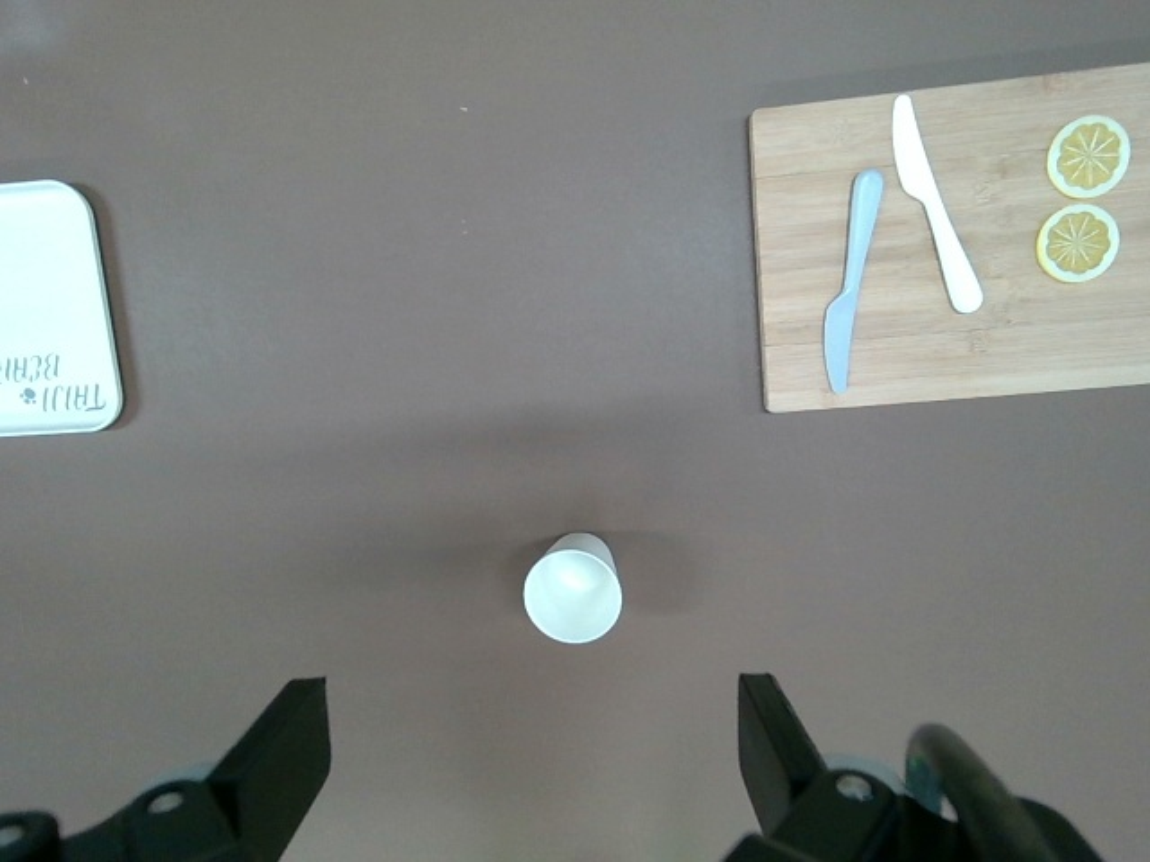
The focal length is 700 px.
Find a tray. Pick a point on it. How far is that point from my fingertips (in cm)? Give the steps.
Where the fingertips would meet: pixel (533, 686), depth ≈ 16.4 cm
Tray: pixel (54, 306), depth ≈ 61.7 cm
Ahead = object depth − fingertip depth = 61.7 − 16.4 = 45.3 cm
Right of the fingertips ≈ -45.9 cm
Down from the fingertips ≈ -17.4 cm
Distance = √(ahead² + right² + down²) = √(45.3² + (-45.9)² + (-17.4)²) = 66.8 cm
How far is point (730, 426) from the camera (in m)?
0.591
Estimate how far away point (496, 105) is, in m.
0.568
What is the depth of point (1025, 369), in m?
0.558
